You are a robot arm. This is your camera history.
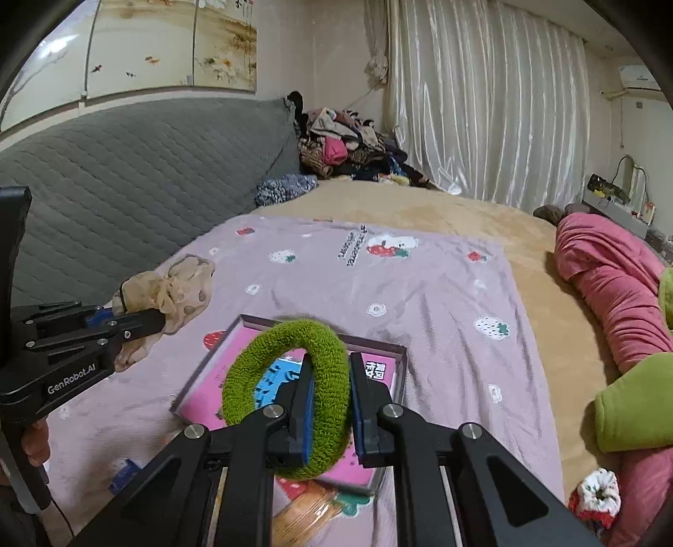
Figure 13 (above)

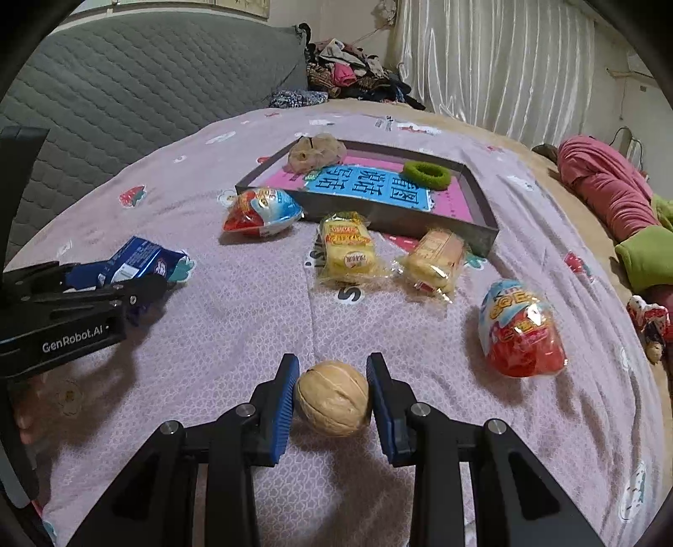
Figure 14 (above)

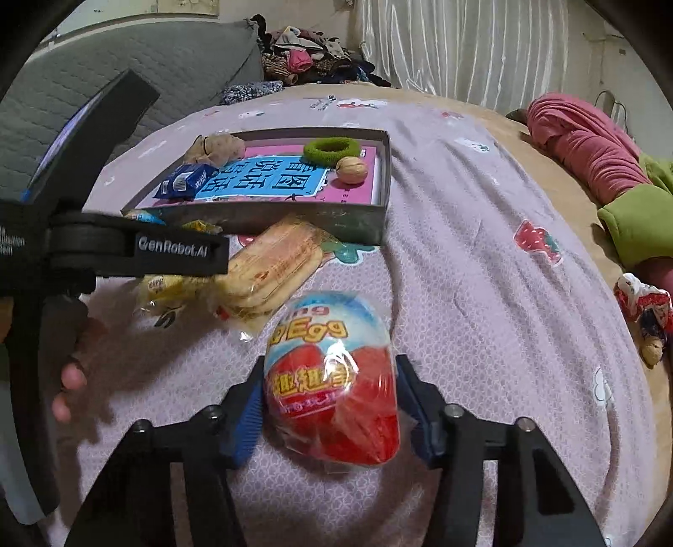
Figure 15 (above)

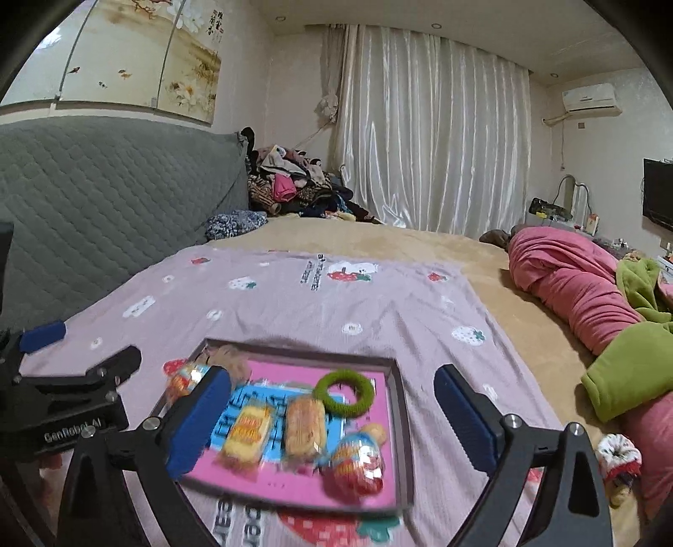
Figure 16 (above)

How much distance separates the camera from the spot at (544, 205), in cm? 211.7 centimeters
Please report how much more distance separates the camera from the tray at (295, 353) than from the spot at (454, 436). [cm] 11.9 centimeters
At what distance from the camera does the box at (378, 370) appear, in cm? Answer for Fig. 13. 38.8 centimeters
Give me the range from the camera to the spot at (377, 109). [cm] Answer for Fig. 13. 201.0 centimeters
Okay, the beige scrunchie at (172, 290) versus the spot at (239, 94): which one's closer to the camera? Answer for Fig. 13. the beige scrunchie at (172, 290)
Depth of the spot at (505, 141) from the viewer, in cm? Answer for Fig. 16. 200.1 centimeters
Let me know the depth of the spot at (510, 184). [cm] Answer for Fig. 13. 192.8 centimeters
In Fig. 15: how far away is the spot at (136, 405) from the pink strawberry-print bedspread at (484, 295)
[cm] 23.5 centimeters
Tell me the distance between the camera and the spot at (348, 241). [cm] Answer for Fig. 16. 108.8 centimeters
